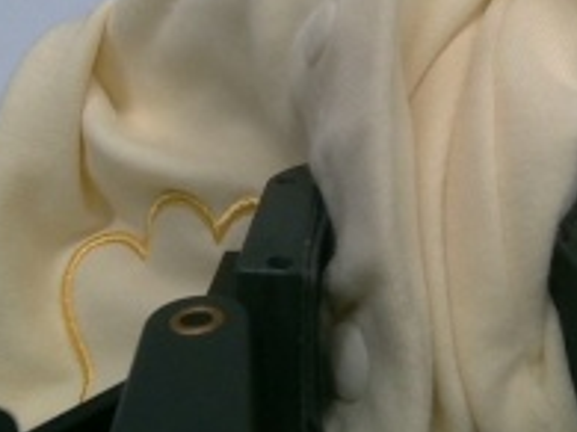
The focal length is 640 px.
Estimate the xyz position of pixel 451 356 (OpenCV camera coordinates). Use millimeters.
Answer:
(20, 18, 80)

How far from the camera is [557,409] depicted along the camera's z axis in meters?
0.076

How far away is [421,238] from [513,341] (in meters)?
0.017

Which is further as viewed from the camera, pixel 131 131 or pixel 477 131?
pixel 131 131

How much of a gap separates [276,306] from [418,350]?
0.018m

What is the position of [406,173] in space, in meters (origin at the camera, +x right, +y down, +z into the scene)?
(0.015, -0.005, 0.079)

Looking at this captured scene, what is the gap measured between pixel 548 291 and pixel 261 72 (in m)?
0.062

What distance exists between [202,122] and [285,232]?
0.194 ft

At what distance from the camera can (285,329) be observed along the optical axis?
0.258 ft

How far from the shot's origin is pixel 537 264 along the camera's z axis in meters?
0.079

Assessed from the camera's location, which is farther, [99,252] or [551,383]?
[99,252]

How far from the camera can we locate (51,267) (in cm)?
15.7

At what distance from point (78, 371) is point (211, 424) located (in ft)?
0.338

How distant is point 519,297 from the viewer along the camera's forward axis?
0.078 m

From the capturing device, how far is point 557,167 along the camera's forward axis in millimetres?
77

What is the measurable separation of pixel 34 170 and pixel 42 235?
0.62 inches

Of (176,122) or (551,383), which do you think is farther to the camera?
(176,122)

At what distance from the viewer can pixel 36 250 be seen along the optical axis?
15.3 centimetres

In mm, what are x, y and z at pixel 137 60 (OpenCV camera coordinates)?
(-33, -35, 146)

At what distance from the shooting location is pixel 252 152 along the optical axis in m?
0.129

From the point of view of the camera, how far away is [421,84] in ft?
0.282
